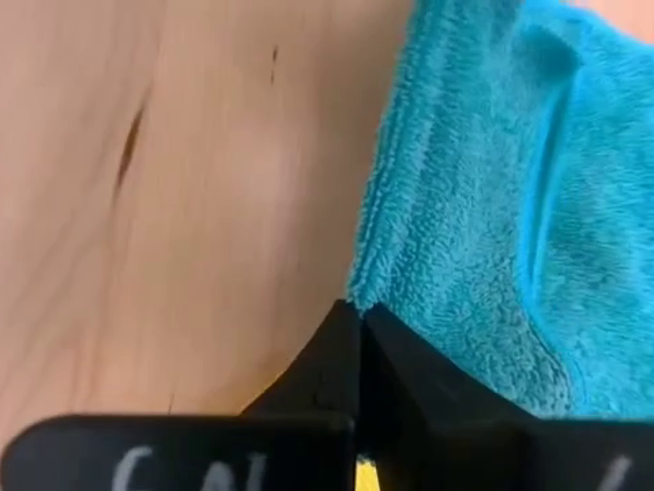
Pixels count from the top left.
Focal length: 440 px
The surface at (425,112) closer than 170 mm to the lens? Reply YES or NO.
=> YES.
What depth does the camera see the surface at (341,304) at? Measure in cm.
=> 9.8
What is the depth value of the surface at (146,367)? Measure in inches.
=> 5.2
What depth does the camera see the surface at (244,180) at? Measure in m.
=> 0.138
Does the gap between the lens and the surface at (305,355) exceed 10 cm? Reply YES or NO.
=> NO.
